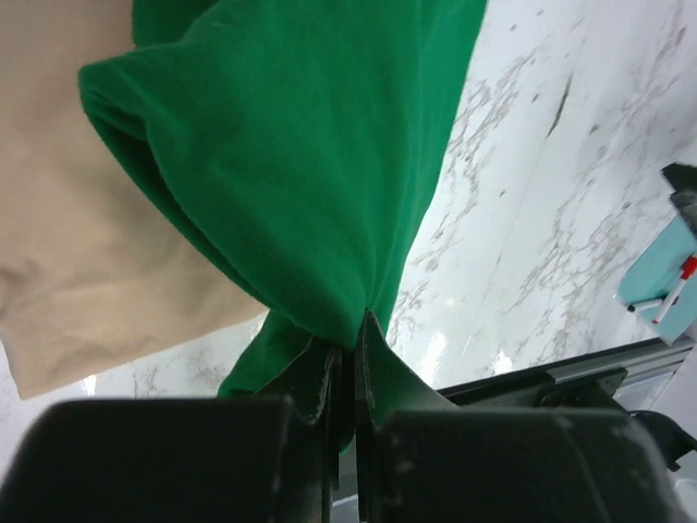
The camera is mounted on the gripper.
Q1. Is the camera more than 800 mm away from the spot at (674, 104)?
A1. Nope

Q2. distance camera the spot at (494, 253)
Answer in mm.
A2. 402 mm

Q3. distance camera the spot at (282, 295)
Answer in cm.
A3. 12.7 cm

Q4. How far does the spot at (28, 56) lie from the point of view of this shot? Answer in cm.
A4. 19.2 cm

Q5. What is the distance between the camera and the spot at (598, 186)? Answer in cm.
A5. 41.7 cm

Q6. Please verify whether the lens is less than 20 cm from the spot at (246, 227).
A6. Yep

